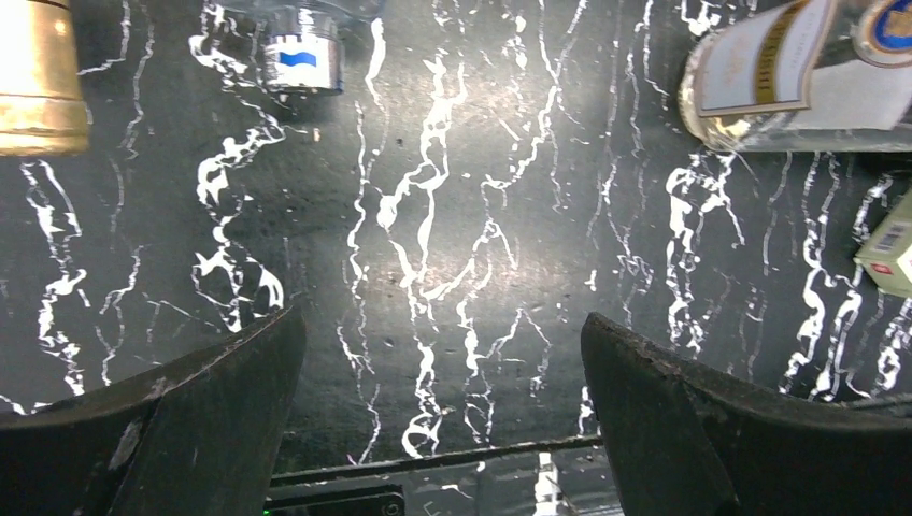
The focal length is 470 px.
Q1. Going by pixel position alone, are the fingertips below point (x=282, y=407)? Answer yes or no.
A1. No.

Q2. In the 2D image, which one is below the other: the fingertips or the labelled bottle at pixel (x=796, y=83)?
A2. The fingertips.

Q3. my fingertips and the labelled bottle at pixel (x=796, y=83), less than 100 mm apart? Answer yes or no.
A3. No.

